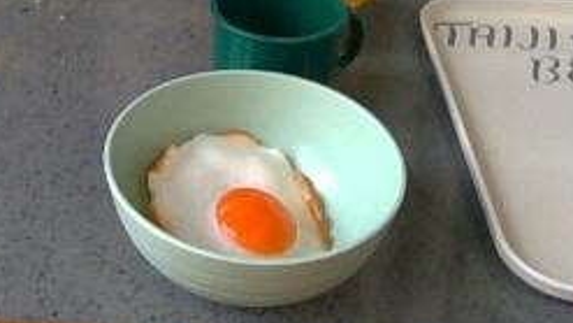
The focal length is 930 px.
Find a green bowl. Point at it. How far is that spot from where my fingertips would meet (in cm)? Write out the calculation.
Where the fingertips would meet: pixel (232, 262), depth ≈ 10.2 cm
Green bowl: pixel (346, 152), depth ≈ 43.1 cm
Ahead = object depth - fingertip depth = 43.1 - 10.2 = 32.9 cm
Right of the fingertips ≈ 8.2 cm
Down from the fingertips ≈ 1.8 cm
Distance = √(ahead² + right² + down²) = √(32.9² + 8.2² + 1.8²) = 34.0 cm
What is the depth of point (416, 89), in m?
0.54
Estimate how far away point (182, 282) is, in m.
0.38
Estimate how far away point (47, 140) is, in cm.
49.7
